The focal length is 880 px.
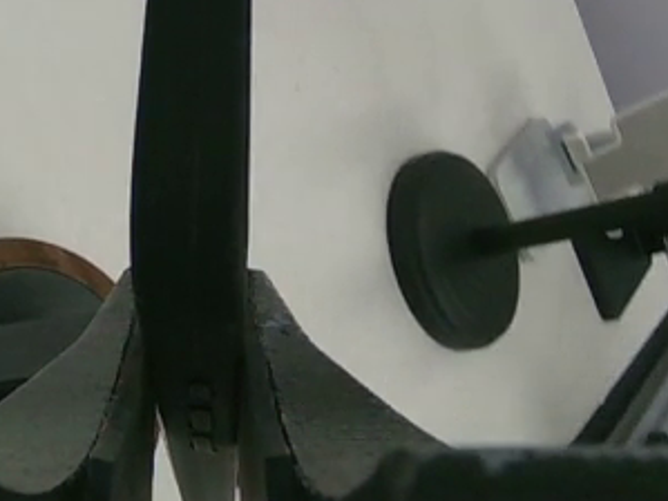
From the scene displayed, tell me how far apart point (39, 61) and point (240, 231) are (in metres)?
0.247

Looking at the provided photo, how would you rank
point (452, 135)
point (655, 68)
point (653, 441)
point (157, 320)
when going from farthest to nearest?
point (655, 68) > point (653, 441) > point (452, 135) > point (157, 320)

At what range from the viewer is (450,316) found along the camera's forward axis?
18.60 inches

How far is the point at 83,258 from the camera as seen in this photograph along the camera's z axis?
12.16 inches

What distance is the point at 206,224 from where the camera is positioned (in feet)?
0.293

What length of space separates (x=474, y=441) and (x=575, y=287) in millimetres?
185

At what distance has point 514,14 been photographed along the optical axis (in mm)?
659

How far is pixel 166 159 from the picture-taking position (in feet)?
0.292

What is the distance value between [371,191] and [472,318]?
89 millimetres

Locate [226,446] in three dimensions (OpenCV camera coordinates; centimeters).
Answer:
(-1.5, 2.7, 12.5)

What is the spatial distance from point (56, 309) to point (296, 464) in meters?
0.216

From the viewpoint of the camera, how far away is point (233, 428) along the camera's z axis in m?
0.120

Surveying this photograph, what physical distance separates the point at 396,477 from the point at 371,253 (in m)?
0.414

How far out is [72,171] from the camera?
31.1 centimetres

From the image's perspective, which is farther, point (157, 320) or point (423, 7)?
point (423, 7)

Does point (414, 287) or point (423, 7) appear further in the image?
point (423, 7)

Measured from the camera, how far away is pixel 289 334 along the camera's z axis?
11.2 centimetres

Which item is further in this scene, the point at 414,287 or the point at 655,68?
the point at 655,68

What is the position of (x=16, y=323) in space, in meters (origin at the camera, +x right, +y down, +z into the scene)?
(-0.089, 0.021, 0.237)

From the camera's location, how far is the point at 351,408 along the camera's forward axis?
0.291ft

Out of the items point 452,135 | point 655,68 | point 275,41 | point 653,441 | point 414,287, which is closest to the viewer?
point 275,41

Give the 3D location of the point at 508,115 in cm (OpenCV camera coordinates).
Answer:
(11.6, -9.2, 61.2)
